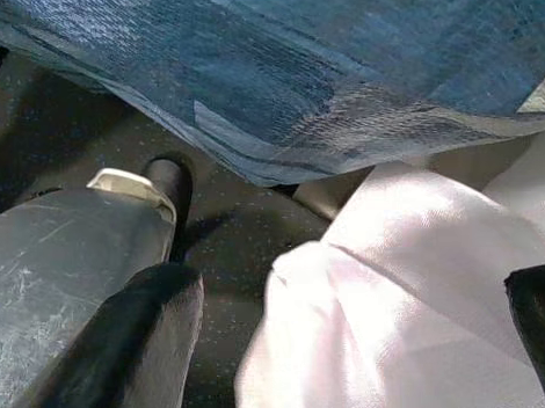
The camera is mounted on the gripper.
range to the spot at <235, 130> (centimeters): 21.6
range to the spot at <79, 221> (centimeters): 17.1
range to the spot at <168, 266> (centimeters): 9.3
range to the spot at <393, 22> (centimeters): 10.9
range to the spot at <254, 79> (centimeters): 15.9
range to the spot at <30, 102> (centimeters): 56.3
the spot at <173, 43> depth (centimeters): 15.4
